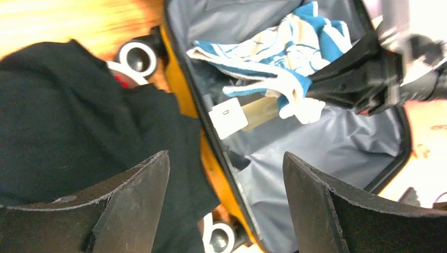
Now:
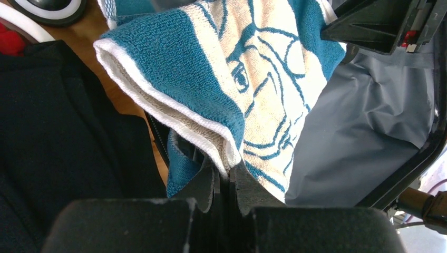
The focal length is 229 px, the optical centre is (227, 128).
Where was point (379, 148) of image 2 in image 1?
[364, 161]
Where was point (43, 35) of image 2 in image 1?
[144, 81]
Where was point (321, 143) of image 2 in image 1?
[316, 160]
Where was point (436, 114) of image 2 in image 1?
[400, 128]
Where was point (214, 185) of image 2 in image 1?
on the gripper
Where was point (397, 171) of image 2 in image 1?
[379, 173]
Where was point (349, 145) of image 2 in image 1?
[340, 162]
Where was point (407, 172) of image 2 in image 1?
[387, 173]
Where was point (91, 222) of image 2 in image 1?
on the gripper
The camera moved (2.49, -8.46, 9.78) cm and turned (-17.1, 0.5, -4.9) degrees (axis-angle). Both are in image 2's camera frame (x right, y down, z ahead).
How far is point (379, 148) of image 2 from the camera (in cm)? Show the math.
Match in image 1: (364, 161)
Lens distortion: small
With the camera's turn undone = (364, 161) rotated by (17.1, -0.5, 4.9) degrees = (360, 104)
Disparity in y = 104 − 148 = -44 px
Pixels from centre = 104 − 128 = -24 px
Depth = (focal length × move down − pixels from centre × move ahead) ÷ disparity = (229 × (-8.46) − (-24) × 9.78) ÷ (-44) = (-1937.34 − (-234.72)) ÷ (-44) = -1702.62 ÷ (-44) = 38.7 cm
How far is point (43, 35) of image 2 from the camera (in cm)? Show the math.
Match in image 1: (144, 81)
Lens distortion: small
With the camera's turn undone = (144, 81) rotated by (17.1, -0.5, 4.9) degrees = (139, -6)
Disparity in x = 139 − 43 = 96 px
Pixels from centre = 139 − 227 = -88 px
Depth = (focal length × move right − pixels from centre × move ahead) ÷ disparity = (229 × 2.49 − (-88) × 9.78) ÷ 96 = (570.21 − (-860.64)) ÷ 96 = 1430.85 ÷ 96 = 14.9 cm
